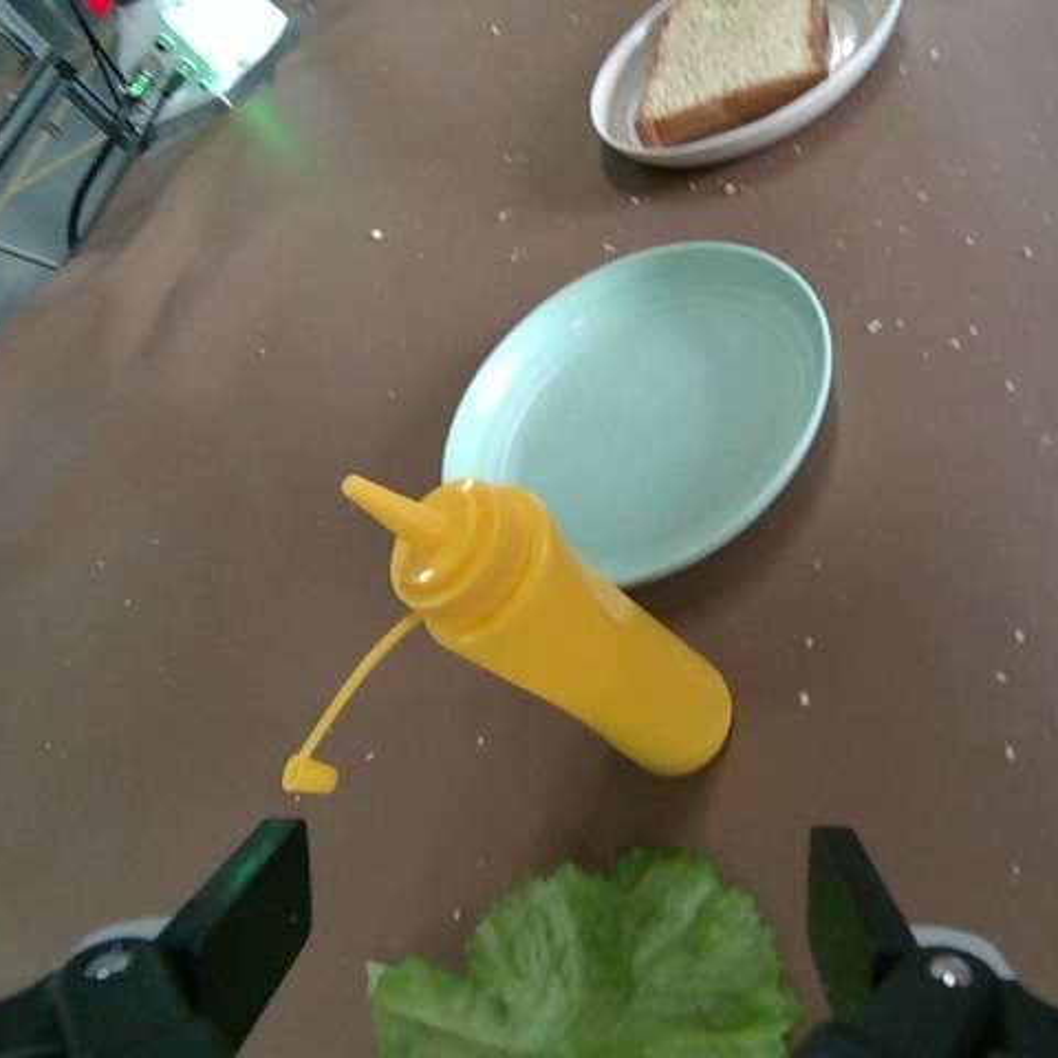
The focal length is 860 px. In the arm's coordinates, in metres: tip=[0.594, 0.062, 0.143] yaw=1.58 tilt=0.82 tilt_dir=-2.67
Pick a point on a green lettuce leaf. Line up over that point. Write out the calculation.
Green lettuce leaf: pixel (644, 959)
Spot straight below the gripper: (787, 946)
Gap right in the picture ≈ -0.046 m
Gap up in the picture ≈ -0.002 m
Picture right, in the arm's axes = (cos(yaw), sin(yaw)) = (cos(1.58), sin(1.58)) = (-0.009, 1.000)
Picture up, in the arm's axes = (-sin(yaw), cos(yaw)) = (-1.000, -0.009)
Move = gap right * picture right + gap up * picture up = -0.046 * (-0.009, 1.000) + (-0.002) * (-1.000, -0.009) = (0.002, -0.046) m
New position = tip + move = (0.594, 0.062) + (0.002, -0.046) = (0.596, 0.016) m
Length of the move = sqrt(0.002^2 + (-0.046)^2) = 0.046 m
Lined up already (within 0.02 m)? 0.046 >= 0.02, so no
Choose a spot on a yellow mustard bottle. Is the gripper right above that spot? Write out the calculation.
Yellow mustard bottle: pixel (488, 571)
Spot straight below the gripper: (787, 946)
Gap right in the picture ≈ -0.024 m
Gap up in the picture ≈ 0.069 m
Picture right, in the arm's axes = (cos(yaw), sin(yaw)) = (cos(1.58), sin(1.58)) = (-0.009, 1.000)
Picture up, in the arm's axes = (-sin(yaw), cos(yaw)) = (-1.000, -0.009)
Move = gap right * picture right + gap up * picture up = -0.024 * (-0.009, 1.000) + 0.069 * (-1.000, -0.009) = (-0.069, -0.025) m
New position = tip + move = (0.594, 0.062) + (-0.069, -0.025) = (0.525, 0.037) m
Length of the move = sqrt((-0.069)^2 + (-0.025)^2) = 0.073 m
Lined up (within 0.02 m)? 0.073 >= 0.02, so no
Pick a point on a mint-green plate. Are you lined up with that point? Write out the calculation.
Mint-green plate: pixel (653, 402)
Spot straight below the gripper: (787, 946)
Gap right in the picture ≈ -0.035 m
Gap up in the picture ≈ 0.246 m
Picture right, in the arm's axes = (cos(yaw), sin(yaw)) = (cos(1.58), sin(1.58)) = (-0.009, 1.000)
Picture up, in the arm's axes = (-sin(yaw), cos(yaw)) = (-1.000, -0.009)
Move = gap right * picture right + gap up * picture up = -0.035 * (-0.009, 1.000) + 0.246 * (-1.000, -0.009) = (-0.246, -0.037) m
New position = tip + move = (0.594, 0.062) + (-0.246, -0.037) = (0.348, 0.025) m
Length of the move = sqrt((-0.246)^2 + (-0.037)^2) = 0.249 m
Lined up (within 0.02 m)? 0.249 >= 0.02, so no
